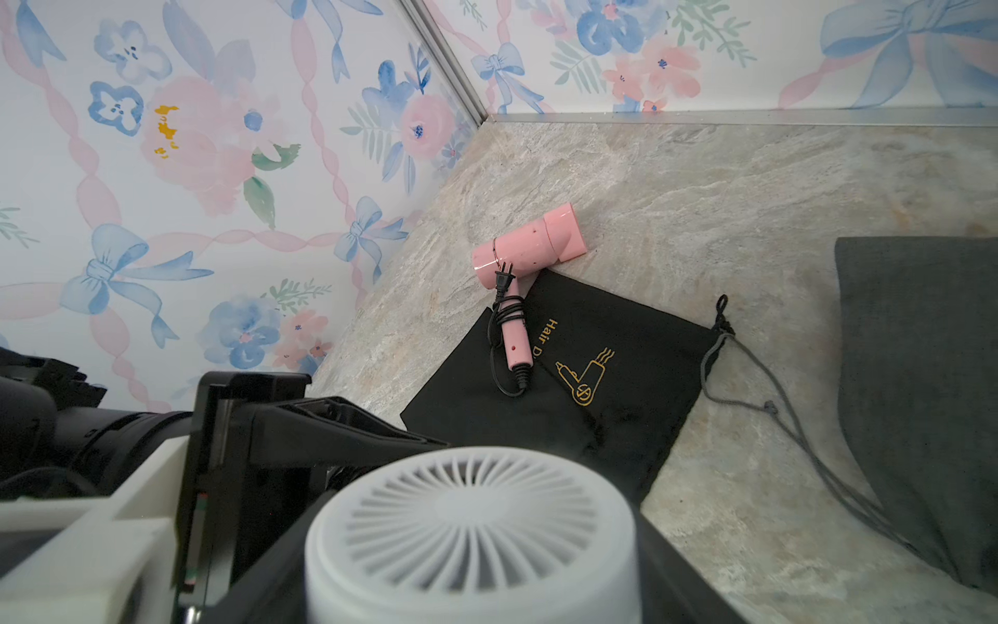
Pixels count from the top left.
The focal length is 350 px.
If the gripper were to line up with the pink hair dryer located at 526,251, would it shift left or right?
right
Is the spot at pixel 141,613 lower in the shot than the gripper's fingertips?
yes
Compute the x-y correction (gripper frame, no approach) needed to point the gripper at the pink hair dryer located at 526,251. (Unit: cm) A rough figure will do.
7 right and 7 down
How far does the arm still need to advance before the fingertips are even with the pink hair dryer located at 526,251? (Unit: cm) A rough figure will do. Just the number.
44
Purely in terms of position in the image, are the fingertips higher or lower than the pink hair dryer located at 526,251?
lower
